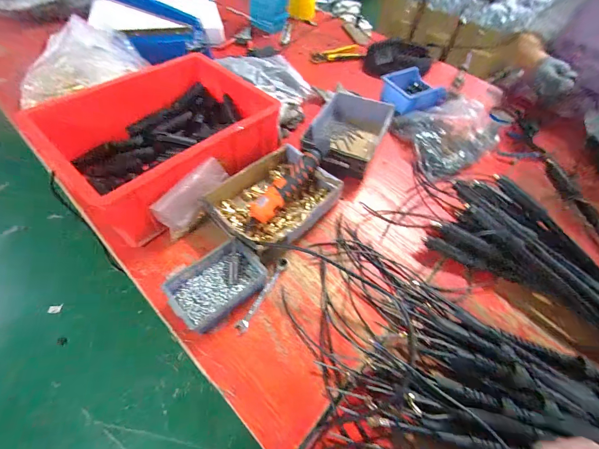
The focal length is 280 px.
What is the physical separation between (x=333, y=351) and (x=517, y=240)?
392 millimetres

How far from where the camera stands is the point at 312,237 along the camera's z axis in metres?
0.57

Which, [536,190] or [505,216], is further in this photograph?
[536,190]

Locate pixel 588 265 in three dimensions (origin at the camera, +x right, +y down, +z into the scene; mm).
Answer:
(512, 73, 502)

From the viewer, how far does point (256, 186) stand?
626mm

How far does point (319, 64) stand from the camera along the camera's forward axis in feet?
3.44

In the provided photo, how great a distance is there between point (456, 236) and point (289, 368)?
0.38 metres

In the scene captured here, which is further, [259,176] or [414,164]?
[414,164]

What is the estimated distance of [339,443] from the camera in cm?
38.7

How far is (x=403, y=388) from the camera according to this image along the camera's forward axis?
0.40 metres

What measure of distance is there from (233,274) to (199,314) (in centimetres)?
8.1

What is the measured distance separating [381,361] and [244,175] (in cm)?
42.7

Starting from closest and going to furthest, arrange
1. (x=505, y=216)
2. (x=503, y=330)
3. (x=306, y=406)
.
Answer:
(x=306, y=406)
(x=503, y=330)
(x=505, y=216)

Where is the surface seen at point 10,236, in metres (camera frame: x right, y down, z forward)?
(-1.535, 0.061, 1.500)

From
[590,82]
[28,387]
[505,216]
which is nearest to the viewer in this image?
[505,216]

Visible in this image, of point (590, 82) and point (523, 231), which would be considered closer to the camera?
point (523, 231)

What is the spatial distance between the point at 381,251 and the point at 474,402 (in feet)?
0.91

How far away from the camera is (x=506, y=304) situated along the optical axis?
1.693ft

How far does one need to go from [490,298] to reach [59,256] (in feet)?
7.05

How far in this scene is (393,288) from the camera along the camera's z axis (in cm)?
51.7

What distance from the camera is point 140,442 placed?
3.459ft

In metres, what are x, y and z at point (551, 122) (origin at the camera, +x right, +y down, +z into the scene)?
(0.748, -0.304, 0.841)

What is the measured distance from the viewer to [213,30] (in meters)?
1.00
